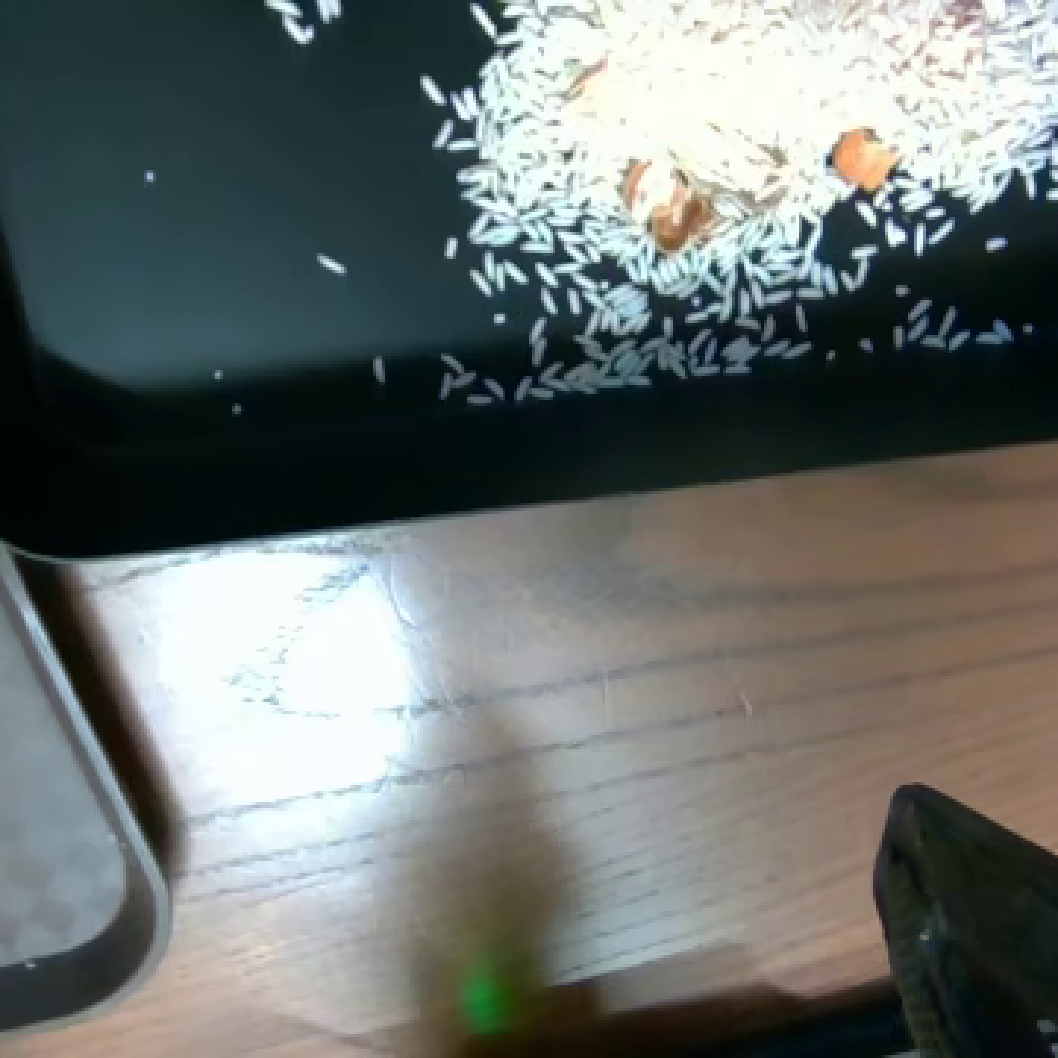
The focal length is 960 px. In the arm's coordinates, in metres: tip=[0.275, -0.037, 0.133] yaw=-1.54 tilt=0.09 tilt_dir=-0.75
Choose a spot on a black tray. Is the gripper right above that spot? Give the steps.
Black tray: at (72, 327)
Where the gripper would land: (380, 501)
Offset right in the picture ≈ -0.068 m
Offset up in the picture ≈ 0.031 m
Picture right, in the arm's axes = (cos(yaw), sin(yaw)) = (cos(-1.54), sin(-1.54)) = (0.031, -1.000)
Picture up, in the arm's axes = (-sin(yaw), cos(yaw)) = (1.000, 0.031)
Move = offset right · picture right + offset up · picture up = -0.068 · (0.031, -1.000) + 0.031 · (1.000, 0.031) = (0.029, 0.069) m
New position = tip + move = (0.275, -0.037) + (0.029, 0.069) = (0.304, 0.032) m
Length of the move = √(0.029² + 0.069²) = 0.075 m
Lined up (within 0.02 m)? 0.075 ≥ 0.02, so no
